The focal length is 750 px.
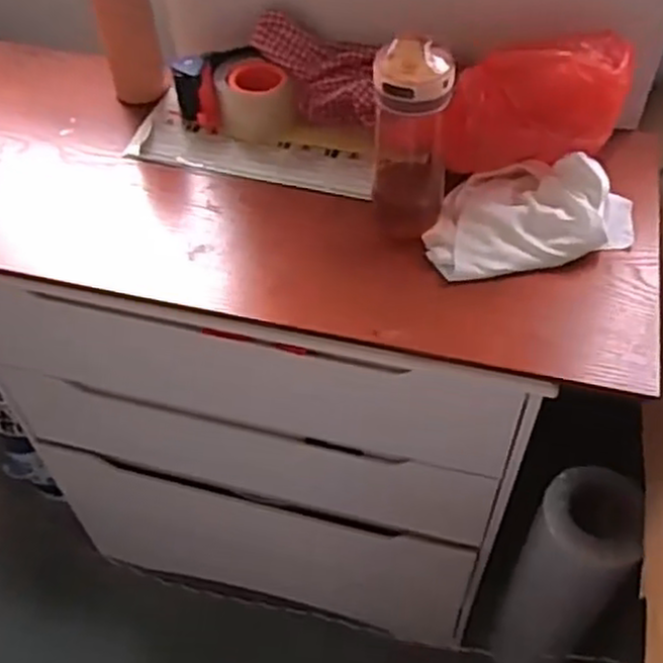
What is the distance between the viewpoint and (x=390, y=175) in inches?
29.57

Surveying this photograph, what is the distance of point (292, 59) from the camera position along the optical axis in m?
0.902

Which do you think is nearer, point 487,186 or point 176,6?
point 487,186

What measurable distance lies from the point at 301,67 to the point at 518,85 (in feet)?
0.906

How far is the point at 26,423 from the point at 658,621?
2.861ft

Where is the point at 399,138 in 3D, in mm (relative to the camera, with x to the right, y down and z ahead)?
(66, -186, 723)

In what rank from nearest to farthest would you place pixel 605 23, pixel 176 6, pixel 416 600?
1. pixel 605 23
2. pixel 176 6
3. pixel 416 600

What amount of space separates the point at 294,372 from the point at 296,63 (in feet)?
1.228

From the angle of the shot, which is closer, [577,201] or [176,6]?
[577,201]

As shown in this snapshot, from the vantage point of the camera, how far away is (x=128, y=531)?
1.450 metres

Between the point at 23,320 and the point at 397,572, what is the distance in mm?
856

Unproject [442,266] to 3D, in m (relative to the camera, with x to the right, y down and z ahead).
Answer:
(0.114, -0.067, 0.768)

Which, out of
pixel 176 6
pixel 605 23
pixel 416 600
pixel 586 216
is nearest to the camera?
pixel 586 216

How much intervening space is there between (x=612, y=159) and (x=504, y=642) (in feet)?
2.720

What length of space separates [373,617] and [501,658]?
25.4 cm

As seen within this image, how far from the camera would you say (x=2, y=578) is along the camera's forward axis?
1386 millimetres

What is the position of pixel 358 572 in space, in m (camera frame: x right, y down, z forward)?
(0.052, 0.460, 1.446)

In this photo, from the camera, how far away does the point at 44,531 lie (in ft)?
4.742

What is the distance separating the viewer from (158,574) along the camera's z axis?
145.8 cm

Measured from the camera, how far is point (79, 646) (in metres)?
1.402

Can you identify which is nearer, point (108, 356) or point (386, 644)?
point (108, 356)

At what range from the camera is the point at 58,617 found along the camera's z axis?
1403 mm

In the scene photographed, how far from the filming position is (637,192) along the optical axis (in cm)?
84.1
